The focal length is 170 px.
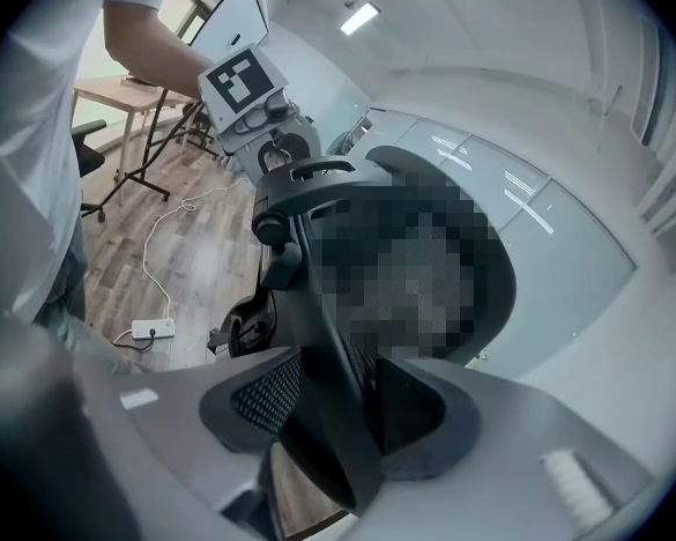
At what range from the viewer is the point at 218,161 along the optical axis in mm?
1855

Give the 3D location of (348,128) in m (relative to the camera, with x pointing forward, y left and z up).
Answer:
(3.627, -0.246, 3.513)

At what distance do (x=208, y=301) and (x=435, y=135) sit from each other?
3.070 m

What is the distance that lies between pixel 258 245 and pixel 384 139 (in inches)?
112.08

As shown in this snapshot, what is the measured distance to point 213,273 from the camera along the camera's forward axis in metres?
1.060

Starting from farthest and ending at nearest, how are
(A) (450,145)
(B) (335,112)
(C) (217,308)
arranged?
(B) (335,112) > (A) (450,145) > (C) (217,308)

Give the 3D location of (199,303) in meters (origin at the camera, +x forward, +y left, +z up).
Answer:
(0.885, 0.827, -0.200)

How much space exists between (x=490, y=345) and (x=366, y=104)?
5.149m

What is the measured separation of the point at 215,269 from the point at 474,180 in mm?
2462

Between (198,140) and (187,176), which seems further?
(198,140)

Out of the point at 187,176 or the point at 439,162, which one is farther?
the point at 439,162

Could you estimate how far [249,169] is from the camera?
192 millimetres

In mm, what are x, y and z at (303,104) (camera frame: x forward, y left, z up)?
(2971, 790, 3681)

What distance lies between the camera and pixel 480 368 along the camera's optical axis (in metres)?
1.071

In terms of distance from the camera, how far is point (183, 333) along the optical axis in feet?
2.392

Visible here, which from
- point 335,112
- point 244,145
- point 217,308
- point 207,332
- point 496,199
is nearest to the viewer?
point 244,145

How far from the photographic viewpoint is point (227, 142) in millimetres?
162

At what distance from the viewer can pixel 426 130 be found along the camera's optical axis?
196.1cm

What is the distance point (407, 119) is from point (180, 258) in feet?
11.770

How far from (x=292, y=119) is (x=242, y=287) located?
120.2cm

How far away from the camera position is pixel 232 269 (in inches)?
46.81

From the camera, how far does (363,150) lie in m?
3.016
